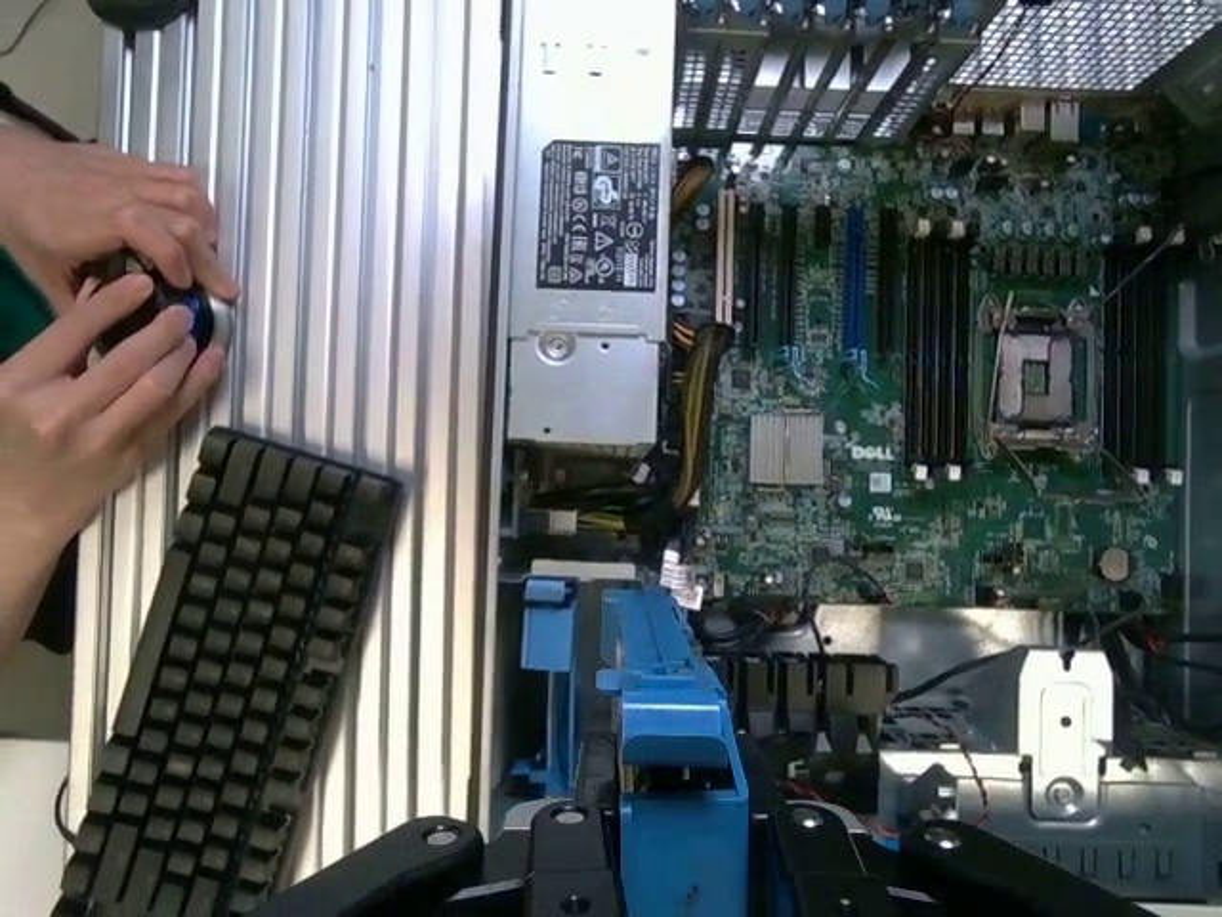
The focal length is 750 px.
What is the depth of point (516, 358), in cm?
31.9
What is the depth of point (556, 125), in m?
0.32
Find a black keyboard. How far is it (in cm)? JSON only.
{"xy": [281, 530], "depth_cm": 45.0}
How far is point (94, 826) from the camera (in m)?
0.44
